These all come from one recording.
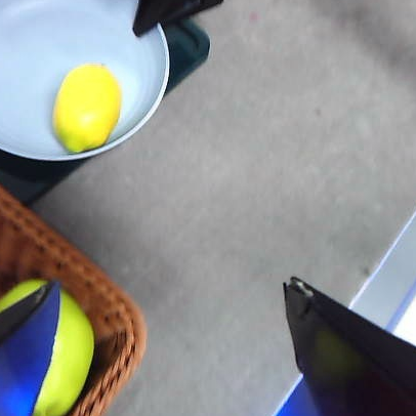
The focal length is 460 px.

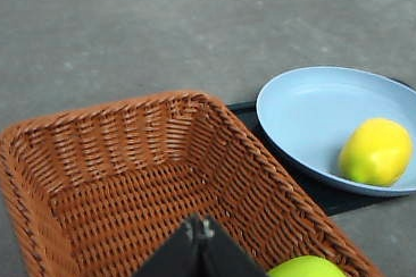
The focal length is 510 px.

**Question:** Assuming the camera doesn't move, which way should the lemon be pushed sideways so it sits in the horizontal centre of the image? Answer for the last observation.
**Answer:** Left

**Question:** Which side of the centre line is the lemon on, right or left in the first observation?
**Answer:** Left

